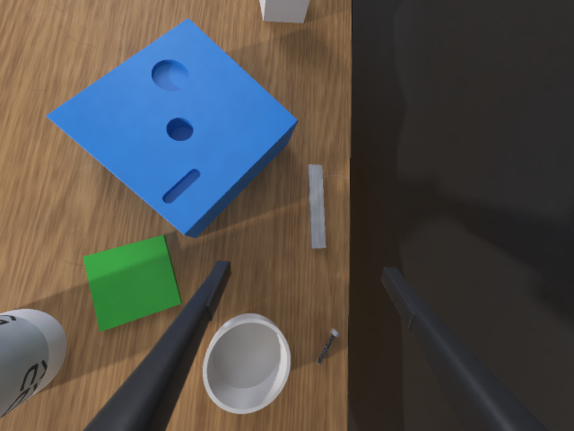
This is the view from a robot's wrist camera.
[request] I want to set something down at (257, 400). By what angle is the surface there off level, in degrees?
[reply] 87
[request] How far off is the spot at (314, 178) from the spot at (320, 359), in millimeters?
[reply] 152
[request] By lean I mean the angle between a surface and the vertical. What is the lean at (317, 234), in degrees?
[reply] 90
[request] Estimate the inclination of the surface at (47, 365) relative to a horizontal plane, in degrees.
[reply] 89
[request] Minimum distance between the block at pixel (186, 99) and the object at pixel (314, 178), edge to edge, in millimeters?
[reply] 27
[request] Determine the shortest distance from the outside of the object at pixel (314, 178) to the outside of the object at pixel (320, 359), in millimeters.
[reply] 67
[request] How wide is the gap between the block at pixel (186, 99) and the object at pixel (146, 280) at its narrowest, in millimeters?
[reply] 13
